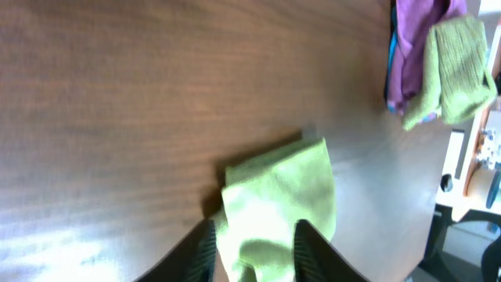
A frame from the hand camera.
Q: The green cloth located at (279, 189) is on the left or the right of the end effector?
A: Right.
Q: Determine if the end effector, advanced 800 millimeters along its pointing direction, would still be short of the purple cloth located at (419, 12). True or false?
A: False.
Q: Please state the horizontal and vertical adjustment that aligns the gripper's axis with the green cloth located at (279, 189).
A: 26 millimeters to the right and 79 millimeters down.
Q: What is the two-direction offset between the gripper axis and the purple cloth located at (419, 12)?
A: 243 millimeters to the right and 79 millimeters up.
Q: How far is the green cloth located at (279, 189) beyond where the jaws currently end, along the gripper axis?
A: 133 millimeters.
